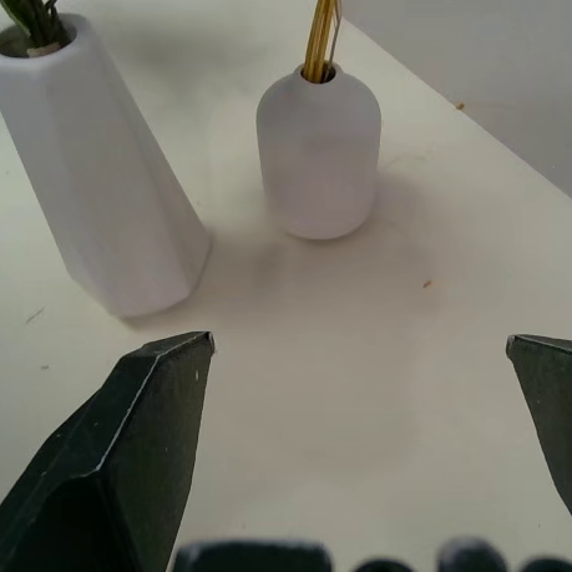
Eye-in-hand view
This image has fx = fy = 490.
Planning a pinch grasp: is the shorter rounded white vase at x=318, y=131 narrower than the 4 cm finger gap? Yes or no? -> no
I want to know how far the shorter rounded white vase at x=318, y=131 is from the camera. In cm, please. Number only. -> 24.7
